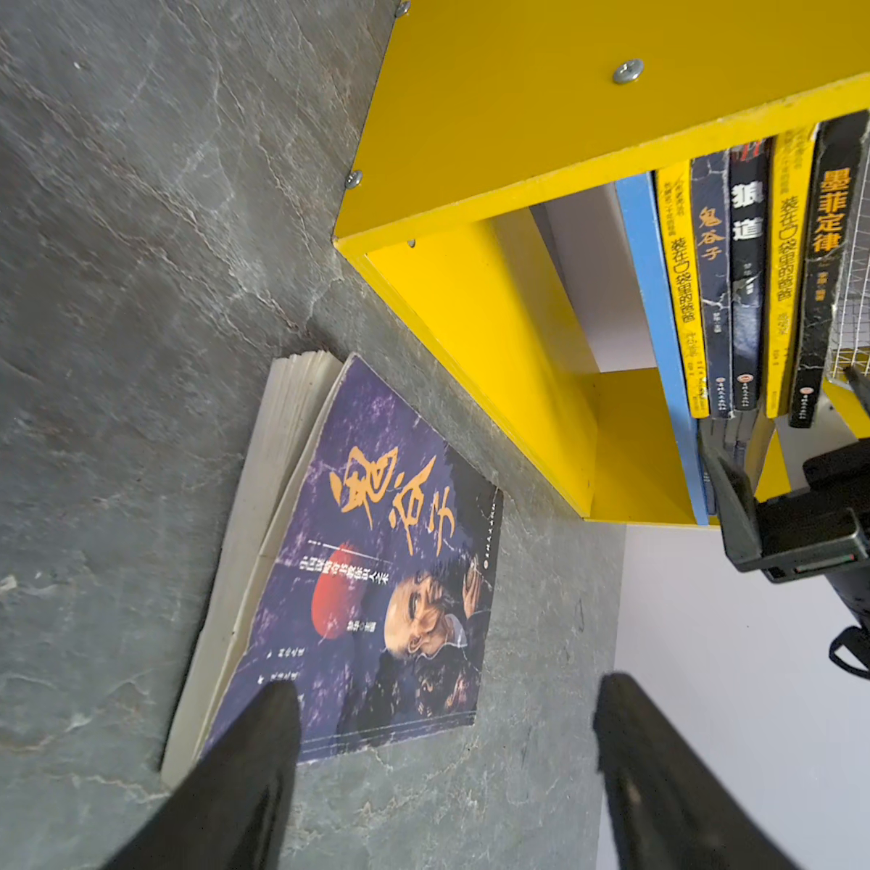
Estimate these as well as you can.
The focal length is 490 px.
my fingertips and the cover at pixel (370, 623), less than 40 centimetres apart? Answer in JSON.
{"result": true}

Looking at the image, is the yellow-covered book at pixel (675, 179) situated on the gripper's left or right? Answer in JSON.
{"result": "right"}

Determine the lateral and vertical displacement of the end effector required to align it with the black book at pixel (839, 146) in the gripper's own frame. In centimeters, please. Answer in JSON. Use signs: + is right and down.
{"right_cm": 14.4, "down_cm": -9.4}

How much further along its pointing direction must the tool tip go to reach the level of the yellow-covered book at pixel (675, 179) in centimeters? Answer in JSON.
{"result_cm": 14.0}

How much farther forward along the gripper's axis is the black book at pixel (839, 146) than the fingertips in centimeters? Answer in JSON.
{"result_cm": 13.4}

